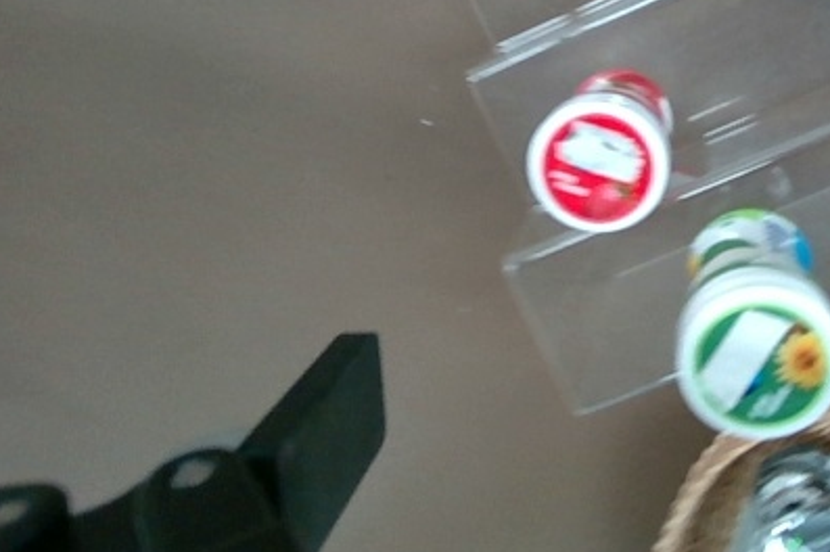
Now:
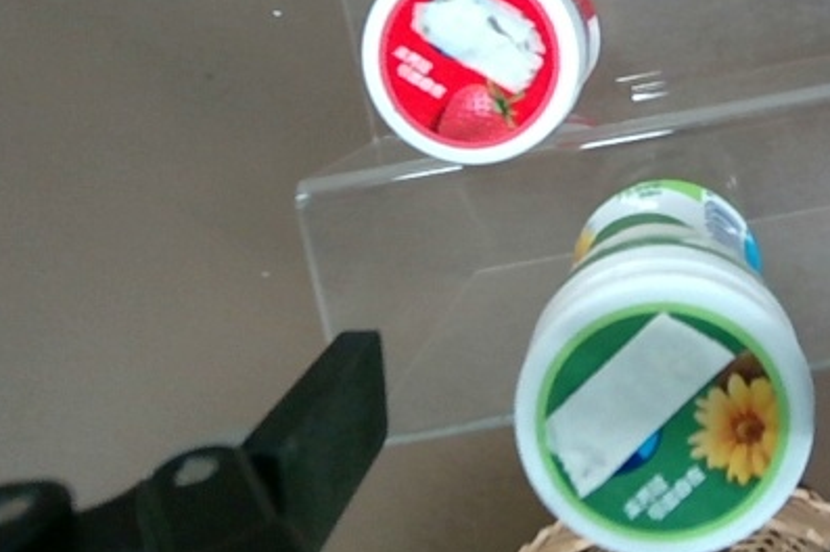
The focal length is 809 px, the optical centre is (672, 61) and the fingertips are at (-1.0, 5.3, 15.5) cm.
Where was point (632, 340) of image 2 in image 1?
[734, 326]
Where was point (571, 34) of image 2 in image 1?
[656, 136]
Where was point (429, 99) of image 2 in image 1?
[579, 198]
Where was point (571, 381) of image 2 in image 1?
[707, 353]
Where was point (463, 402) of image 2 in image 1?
[637, 373]
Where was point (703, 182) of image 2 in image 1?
[761, 205]
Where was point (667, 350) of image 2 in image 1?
[755, 328]
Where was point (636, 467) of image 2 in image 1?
[752, 391]
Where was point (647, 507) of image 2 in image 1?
[762, 411]
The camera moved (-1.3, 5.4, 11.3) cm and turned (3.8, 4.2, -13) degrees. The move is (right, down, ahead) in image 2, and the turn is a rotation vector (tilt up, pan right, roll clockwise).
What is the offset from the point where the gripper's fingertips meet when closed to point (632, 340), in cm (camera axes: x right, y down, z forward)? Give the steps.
Match in image 1: (734, 326)
Lens distortion: small
Corrected for the turn = (734, 326) rotated by (-3.8, -4.2, 13) degrees = (607, 387)
Parallax in y = 387 − 340 = 47 px
Pixels from centre = 387 − 61 = 326 px
Depth = (focal length × move down − pixels from centre × move ahead) ÷ parallax = (809 × 5.4 − 326 × 11.3) ÷ 47 = (4368.6 − 3683.8) ÷ 47 = 684.8 ÷ 47 = 14.6 cm
Right of the camera = (x − centre x) × depth ÷ focal length = (632 − 672) × 14.6 ÷ 809 = -0.7 cm
Down from the camera = (y − centre y) × depth ÷ focal length = (340 − 61) × 14.6 ÷ 809 = 5.0 cm
From the fingertips = (right, down, depth) − fingertips = (-0.7, 5.0, 14.6) − (-1.0, 5.3, 15.5) = (0.3, -0.3, -0.9) cm
Would closing now pinch that exact spot? yes
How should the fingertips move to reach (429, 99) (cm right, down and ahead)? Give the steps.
Match in image 1: (579, 198)
Lens distortion: small
Corrected for the turn = (579, 198) rotated by (-3.8, -4.2, 13) degrees = (482, 224)
Parallax in y = 224 − 99 = 125 px
Pixels from centre = 224 − 61 = 163 px
Depth = (focal length × move down − pixels from centre × move ahead) ÷ parallax = (809 × 5.4 − 163 × 11.3) ÷ 125 = (4368.6 − 1841.9) ÷ 125 = 2526.7 ÷ 125 = 20.2 cm
Right of the camera = (x − centre x) × depth ÷ focal length = (429 − 672) × 20.2 ÷ 809 = -6.1 cm
Down from the camera = (y − centre y) × depth ÷ focal length = (99 − 61) × 20.2 ÷ 809 = 0.9 cm
From the fingertips = (right, down, depth) − fingertips = (-6.1, 0.9, 20.2) − (-1.0, 5.3, 15.5) = (-5.1, -4.4, 4.7) cm
Would closing now pinch that exact spot? no
